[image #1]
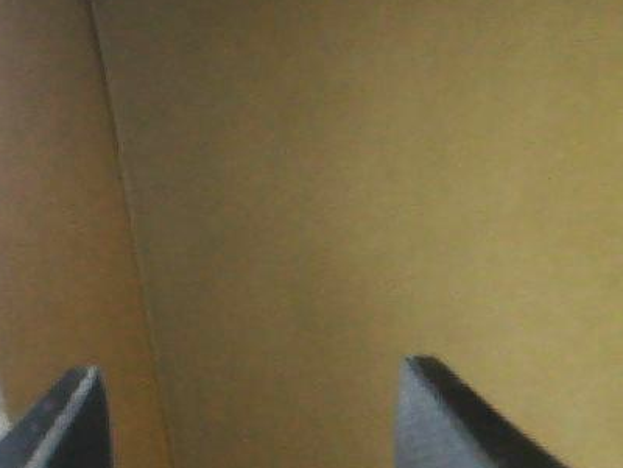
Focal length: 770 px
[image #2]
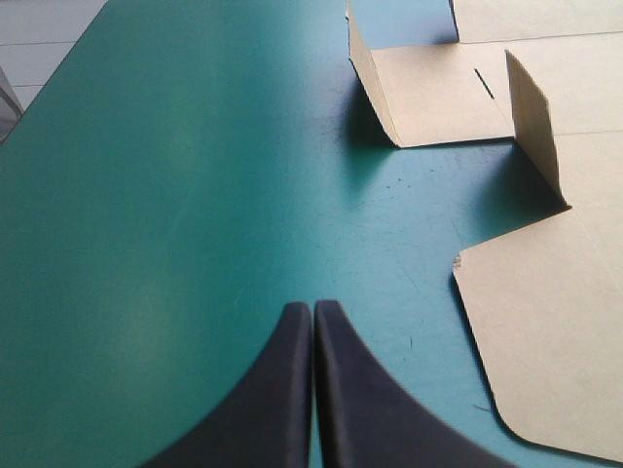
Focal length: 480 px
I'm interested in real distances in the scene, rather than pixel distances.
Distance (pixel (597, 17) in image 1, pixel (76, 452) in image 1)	22.1 cm.
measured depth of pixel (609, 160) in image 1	25.3 cm.
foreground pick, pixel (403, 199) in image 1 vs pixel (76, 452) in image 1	Pixel (76, 452) in image 1.
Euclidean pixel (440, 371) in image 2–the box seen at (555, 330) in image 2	7.7 cm.
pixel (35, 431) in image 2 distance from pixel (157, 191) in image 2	19.4 cm.
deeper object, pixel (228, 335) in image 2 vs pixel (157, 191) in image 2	Pixel (157, 191) in image 2.
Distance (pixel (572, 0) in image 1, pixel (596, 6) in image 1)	0.7 cm.
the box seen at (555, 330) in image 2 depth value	29.3 cm.
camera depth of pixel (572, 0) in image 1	25.7 cm.
